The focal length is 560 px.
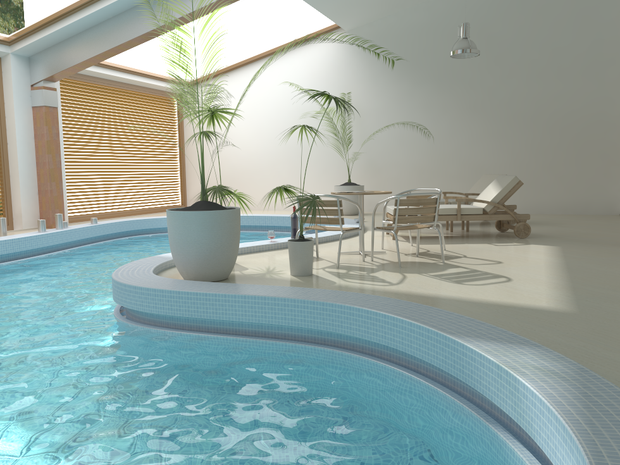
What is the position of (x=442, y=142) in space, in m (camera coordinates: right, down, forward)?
(2.91, -1.99, 12.30)

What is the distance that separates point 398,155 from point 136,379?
10160 millimetres

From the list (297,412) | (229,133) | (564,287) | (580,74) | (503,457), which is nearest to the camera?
(503,457)

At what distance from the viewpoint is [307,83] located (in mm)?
13333

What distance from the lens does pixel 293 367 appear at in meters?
3.53

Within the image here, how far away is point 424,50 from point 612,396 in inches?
439

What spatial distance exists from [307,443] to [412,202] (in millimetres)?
3522

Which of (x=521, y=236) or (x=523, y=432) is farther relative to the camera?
(x=521, y=236)

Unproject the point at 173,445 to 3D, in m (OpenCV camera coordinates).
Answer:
(-0.62, 0.96, 2.54)

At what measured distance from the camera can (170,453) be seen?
97.1 inches

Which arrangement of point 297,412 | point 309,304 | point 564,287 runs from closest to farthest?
1. point 297,412
2. point 309,304
3. point 564,287

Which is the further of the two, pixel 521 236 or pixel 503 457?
pixel 521 236

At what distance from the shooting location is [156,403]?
119 inches

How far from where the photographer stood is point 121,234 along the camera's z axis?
1088 centimetres

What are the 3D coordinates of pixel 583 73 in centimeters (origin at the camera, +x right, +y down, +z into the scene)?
(544, -317, 1112)

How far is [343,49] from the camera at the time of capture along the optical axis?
42.4ft

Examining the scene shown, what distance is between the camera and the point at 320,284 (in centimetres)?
481

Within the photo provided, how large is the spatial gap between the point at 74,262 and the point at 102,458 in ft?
19.6

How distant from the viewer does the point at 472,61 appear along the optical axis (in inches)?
468

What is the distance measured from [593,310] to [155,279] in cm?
334

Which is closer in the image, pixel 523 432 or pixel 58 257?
pixel 523 432

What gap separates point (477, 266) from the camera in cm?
555

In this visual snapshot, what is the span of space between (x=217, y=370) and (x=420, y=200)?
3.02m
